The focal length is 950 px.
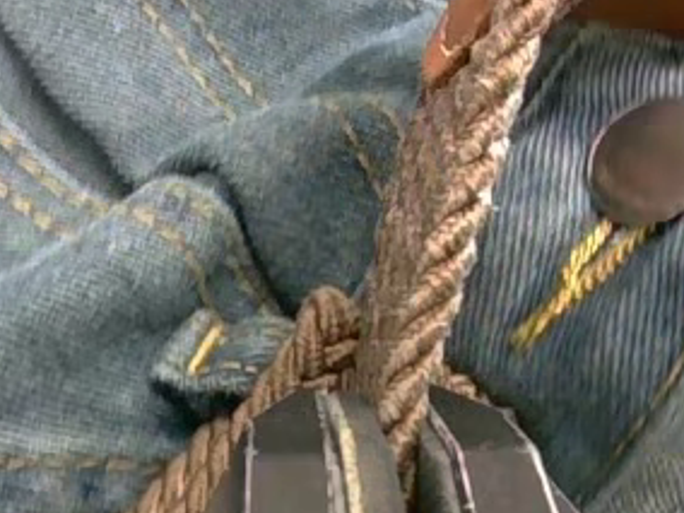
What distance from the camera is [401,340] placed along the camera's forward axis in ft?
0.264

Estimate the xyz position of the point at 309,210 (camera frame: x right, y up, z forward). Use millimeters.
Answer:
(-4, 6, 128)

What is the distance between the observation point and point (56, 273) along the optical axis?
119 millimetres

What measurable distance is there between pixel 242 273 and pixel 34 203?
0.096 ft

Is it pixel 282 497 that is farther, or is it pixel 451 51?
pixel 451 51

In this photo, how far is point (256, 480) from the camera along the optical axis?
69 millimetres

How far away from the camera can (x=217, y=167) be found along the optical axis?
0.435 ft

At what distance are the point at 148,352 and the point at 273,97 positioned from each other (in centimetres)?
4.8

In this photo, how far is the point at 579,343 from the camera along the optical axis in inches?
4.08

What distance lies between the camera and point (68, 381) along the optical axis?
11.0 centimetres

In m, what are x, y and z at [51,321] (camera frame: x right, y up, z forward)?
(-0.035, -0.008, 0.114)

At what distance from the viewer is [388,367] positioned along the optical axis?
0.266ft

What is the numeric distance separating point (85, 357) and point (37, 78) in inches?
1.96

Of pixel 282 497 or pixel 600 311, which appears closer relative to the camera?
pixel 282 497

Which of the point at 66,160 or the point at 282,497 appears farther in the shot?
the point at 66,160

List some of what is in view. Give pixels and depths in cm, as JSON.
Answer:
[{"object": "round metal rivet button", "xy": [656, 160], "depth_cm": 10.6}]

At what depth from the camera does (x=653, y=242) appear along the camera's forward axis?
104 mm
